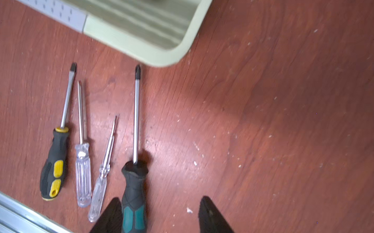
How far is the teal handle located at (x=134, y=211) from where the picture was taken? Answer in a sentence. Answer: The camera sees the teal handle located at (x=134, y=211) at a depth of 18.9 cm.
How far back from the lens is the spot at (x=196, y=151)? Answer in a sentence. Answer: In this image, the depth of the spot at (x=196, y=151) is roughly 19.9 cm.
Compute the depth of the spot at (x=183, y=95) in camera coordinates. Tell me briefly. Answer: The depth of the spot at (x=183, y=95) is 18.8 cm.
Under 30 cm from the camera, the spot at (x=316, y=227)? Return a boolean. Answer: true
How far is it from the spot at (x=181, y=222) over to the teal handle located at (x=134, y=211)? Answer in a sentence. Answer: The segment joining the spot at (x=181, y=222) and the teal handle located at (x=134, y=211) has a length of 6.1 cm.
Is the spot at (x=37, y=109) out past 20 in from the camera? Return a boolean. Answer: false
